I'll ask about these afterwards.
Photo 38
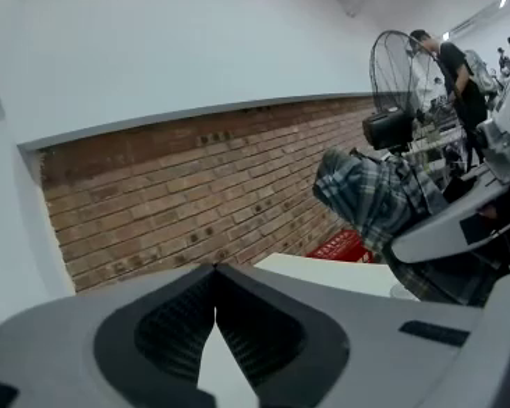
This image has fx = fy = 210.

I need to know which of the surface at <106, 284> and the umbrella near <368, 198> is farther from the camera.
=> surface at <106, 284>
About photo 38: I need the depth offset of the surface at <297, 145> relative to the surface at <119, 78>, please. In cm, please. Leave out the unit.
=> 75.1
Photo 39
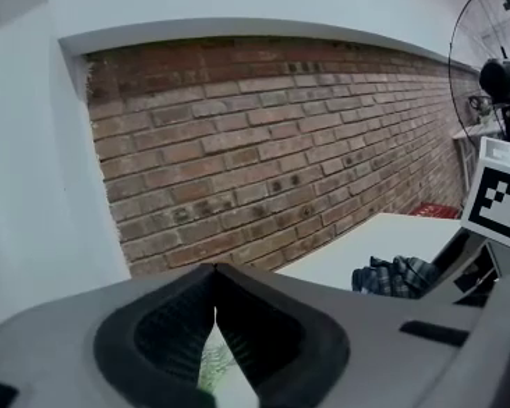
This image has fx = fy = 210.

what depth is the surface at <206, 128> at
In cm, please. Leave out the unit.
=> 59.6
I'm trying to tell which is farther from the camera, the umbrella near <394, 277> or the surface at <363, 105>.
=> surface at <363, 105>
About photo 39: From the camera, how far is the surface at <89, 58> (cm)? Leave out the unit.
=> 40.9
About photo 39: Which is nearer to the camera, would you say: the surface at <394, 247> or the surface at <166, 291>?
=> surface at <166, 291>
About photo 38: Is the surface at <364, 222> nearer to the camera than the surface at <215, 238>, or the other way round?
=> surface at <364, 222>
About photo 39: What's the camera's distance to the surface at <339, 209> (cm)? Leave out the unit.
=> 85.5
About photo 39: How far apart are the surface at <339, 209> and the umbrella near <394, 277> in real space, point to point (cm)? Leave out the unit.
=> 61.3
